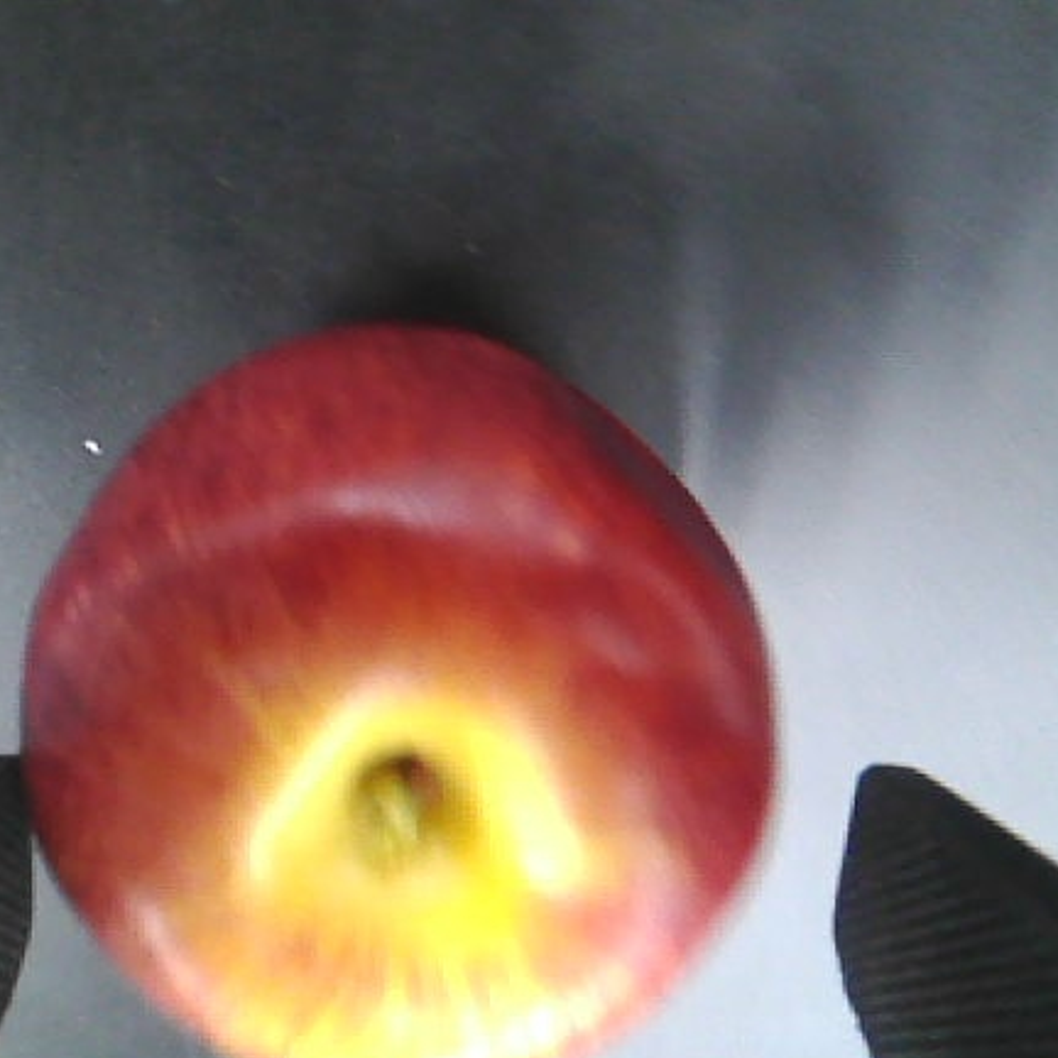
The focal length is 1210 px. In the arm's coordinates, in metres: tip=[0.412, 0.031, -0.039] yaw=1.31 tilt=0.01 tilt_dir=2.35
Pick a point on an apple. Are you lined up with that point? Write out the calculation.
Apple: pixel (397, 701)
Spot straight below the gripper: (461, 849)
Offset right in the image: about -0.006 m
Offset up in the image: about 0.021 m
Image right, in the arm's axes = (cos(yaw), sin(yaw)) = (cos(1.31), sin(1.31)) = (0.258, 0.966)
Image up, in the arm's axes = (-sin(yaw), cos(yaw)) = (-0.966, 0.258)
Move = offset right * image right + offset up * image up = -0.006 * (0.258, 0.966) + 0.021 * (-0.966, 0.258) = (-0.022, 0.000) m
Goal = tip + move = (0.412, 0.031) + (-0.022, 0.000) = (0.390, 0.031) m
Length of the move = sqrt((-0.022)^2 + 0.000^2) = 0.022 m
Lined up (within 0.02 m)? 0.022 >= 0.02, so no
